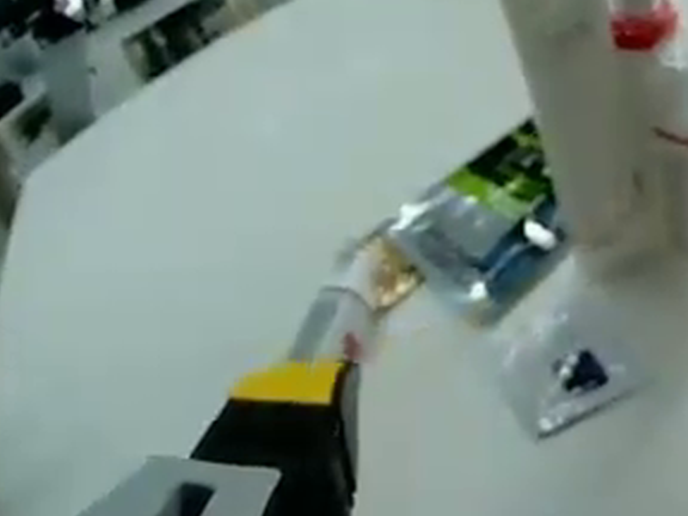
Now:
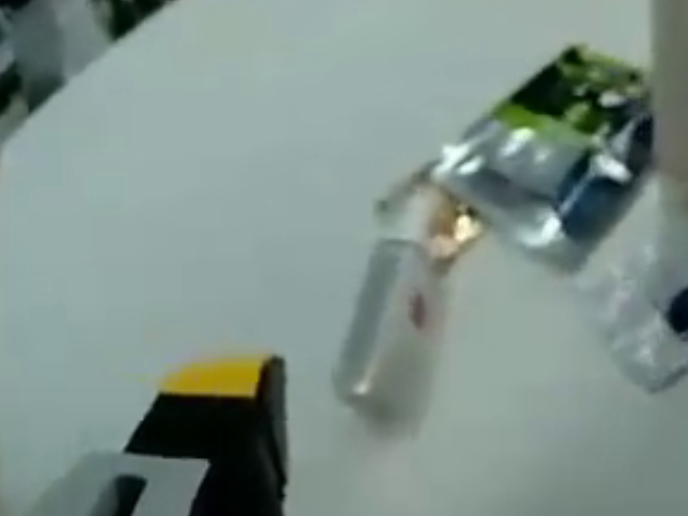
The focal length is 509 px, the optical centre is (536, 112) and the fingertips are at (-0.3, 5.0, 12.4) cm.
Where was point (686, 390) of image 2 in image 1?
[570, 443]
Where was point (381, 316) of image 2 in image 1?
[314, 350]
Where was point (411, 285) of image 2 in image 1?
[345, 329]
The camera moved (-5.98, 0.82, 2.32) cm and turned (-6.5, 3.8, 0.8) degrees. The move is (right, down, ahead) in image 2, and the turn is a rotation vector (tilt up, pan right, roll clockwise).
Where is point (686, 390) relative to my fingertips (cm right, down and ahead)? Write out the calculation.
In image 1: (570, 443)
Lens distortion: too large to triangulate
Depth ≈ 18.5 cm
Right of the camera ≈ 6.3 cm
Down from the camera ≈ 11.7 cm
Offset = (right, down, depth) - fingertips = (6.3, 11.7, 18.5) - (-0.3, 5.0, 12.4) = (6.6, 6.7, 6.1) cm
Is that point where the fingertips would close? no
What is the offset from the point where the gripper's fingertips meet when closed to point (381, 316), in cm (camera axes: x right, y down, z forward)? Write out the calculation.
In image 1: (314, 350)
Lens distortion: too large to triangulate
Depth ≈ 20.7 cm
Right of the camera ≈ -7.0 cm
Down from the camera ≈ 9.1 cm
Offset = (right, down, depth) - fingertips = (-7.0, 9.1, 20.7) - (-0.3, 5.0, 12.4) = (-6.7, 4.1, 8.3) cm
Is that point where the fingertips would close? no
